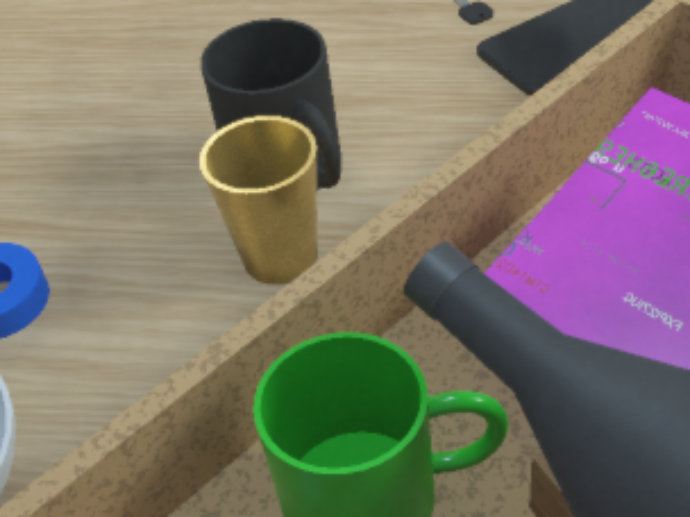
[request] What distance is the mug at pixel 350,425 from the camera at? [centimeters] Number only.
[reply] 52
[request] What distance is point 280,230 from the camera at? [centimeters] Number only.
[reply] 58
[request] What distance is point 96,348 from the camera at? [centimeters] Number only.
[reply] 60
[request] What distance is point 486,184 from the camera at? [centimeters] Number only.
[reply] 58
